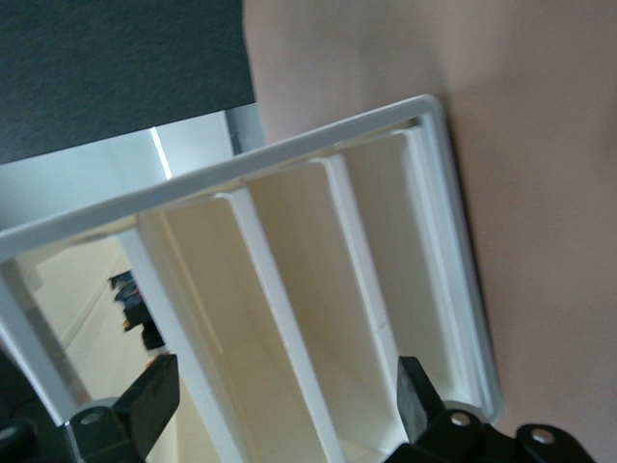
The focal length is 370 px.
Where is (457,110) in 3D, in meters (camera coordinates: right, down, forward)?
(0.103, -0.088, 0.262)

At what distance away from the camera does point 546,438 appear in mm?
94

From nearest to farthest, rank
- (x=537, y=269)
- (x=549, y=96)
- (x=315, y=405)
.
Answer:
(x=549, y=96) → (x=537, y=269) → (x=315, y=405)

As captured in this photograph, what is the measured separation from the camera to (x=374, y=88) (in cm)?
34.0

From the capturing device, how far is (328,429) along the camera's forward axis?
275 mm

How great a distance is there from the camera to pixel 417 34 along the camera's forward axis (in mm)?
270

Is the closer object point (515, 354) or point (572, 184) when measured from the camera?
point (572, 184)

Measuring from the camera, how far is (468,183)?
0.905ft

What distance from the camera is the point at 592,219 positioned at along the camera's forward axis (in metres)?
0.202

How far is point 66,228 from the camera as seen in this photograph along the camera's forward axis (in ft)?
0.616

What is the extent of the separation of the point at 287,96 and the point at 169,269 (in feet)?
1.236

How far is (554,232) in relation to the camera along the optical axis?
225 mm

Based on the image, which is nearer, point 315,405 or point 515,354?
point 315,405

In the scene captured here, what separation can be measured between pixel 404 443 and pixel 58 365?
201 millimetres

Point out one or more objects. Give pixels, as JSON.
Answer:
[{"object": "drawer fronts", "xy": [289, 289]}]

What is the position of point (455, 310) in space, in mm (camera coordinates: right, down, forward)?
(118, 61, 304)

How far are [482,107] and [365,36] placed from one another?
14.0 cm

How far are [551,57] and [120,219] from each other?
0.793 feet
